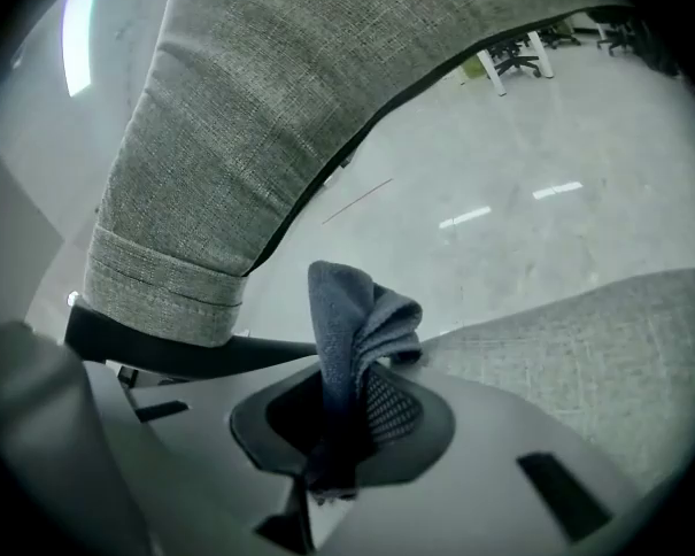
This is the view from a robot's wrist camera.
Q1. How far is point 248,294 to point 385,209 in metres?
A1. Approx. 1.95 metres.

Q2. Find the depth of point 423,176. Use metres.
A2. Approx. 0.95 metres.

Q3. Estimate the camera's range to point 380,139. Use metres.
A3. Approx. 1.90 metres.

Q4. I need to know which of point 248,294 and point 369,172 is farther from the camera.
A4. Point 248,294.

